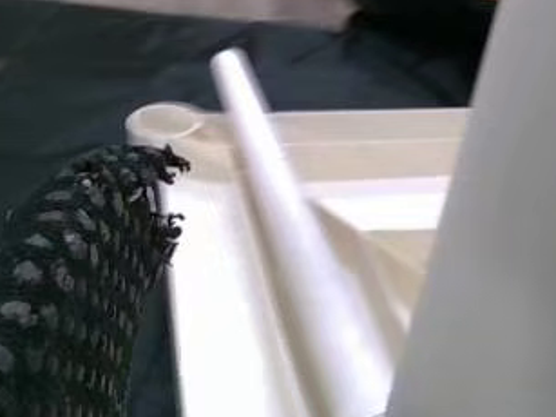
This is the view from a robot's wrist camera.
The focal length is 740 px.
From the lens, the point at (185, 142) is about twenty-one inches away.
From the lens, the point at (125, 136) is about twenty-three inches away.
From the lens, the point at (533, 115) is about two inches away.
From the lens, the point at (417, 321) is about three inches away.
From the lens, the point at (133, 227) is about four inches away.
The direct distance between the point at (533, 115) and the point at (417, 321) works out to one inch.
